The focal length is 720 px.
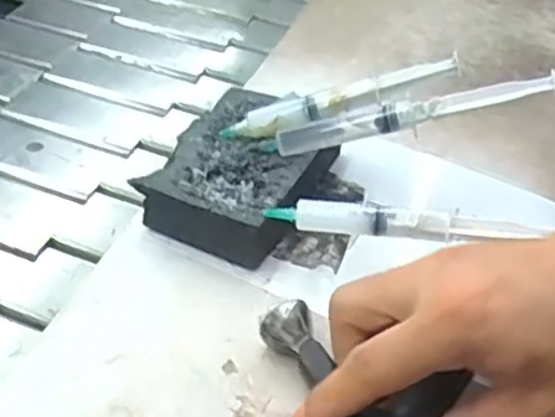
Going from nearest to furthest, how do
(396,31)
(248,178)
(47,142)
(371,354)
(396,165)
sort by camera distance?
(371,354), (248,178), (396,165), (47,142), (396,31)

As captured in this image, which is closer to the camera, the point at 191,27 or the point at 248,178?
the point at 248,178

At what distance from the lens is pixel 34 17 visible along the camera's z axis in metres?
0.727

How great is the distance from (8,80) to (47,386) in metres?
0.380

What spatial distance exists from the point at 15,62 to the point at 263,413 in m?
0.460

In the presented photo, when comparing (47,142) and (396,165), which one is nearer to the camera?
(396,165)

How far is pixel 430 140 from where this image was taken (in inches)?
19.89

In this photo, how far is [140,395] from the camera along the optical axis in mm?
336

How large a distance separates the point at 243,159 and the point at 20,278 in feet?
0.545

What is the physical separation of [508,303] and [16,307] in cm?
30.3

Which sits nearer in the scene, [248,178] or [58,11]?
[248,178]

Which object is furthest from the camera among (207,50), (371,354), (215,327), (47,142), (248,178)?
(207,50)

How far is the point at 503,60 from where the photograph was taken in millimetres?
625

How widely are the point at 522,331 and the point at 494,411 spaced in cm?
4.7

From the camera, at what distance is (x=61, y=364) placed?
34.5 cm

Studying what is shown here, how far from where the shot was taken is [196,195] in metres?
0.401

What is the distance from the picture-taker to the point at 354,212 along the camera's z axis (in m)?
0.377

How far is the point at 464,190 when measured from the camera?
0.498 metres

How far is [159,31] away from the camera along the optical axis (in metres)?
0.732

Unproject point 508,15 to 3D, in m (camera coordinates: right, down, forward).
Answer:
(0.218, -0.182, 0.695)

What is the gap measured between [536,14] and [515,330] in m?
0.515

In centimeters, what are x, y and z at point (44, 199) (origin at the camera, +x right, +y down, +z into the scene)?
(-17.1, -0.7, 51.8)

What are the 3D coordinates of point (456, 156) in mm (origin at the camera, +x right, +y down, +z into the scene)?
(124, -35, 504)
